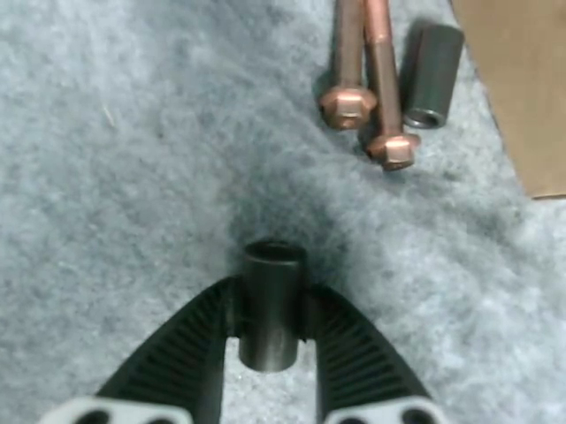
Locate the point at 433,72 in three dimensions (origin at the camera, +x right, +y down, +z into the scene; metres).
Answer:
(0.051, -0.051, 0.147)

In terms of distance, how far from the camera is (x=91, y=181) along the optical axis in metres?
0.13

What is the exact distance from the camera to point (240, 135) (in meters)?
0.15

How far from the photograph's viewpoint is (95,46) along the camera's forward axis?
0.14m

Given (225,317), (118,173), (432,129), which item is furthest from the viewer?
(432,129)

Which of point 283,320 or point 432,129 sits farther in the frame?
point 432,129

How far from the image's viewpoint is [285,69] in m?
0.15

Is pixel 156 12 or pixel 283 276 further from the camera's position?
pixel 156 12

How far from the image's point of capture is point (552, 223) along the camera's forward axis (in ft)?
0.56

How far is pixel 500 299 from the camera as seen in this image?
0.16 meters

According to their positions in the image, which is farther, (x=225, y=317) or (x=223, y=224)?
(x=223, y=224)

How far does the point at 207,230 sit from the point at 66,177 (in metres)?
0.05

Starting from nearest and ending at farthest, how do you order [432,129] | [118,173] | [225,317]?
[225,317]
[118,173]
[432,129]

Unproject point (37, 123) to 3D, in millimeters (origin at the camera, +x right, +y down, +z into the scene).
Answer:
(-84, -29, 131)

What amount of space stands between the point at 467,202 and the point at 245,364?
10.8 centimetres

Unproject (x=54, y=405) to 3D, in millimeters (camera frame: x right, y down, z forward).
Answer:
(-76, 61, 126)

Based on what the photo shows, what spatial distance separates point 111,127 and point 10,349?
7.7 cm

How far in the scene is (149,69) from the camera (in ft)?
0.46

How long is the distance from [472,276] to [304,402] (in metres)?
0.08

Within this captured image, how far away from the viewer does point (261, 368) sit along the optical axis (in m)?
0.12

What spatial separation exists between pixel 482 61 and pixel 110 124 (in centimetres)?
13.6

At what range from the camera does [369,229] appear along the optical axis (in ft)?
0.51

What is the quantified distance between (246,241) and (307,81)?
6.6 cm
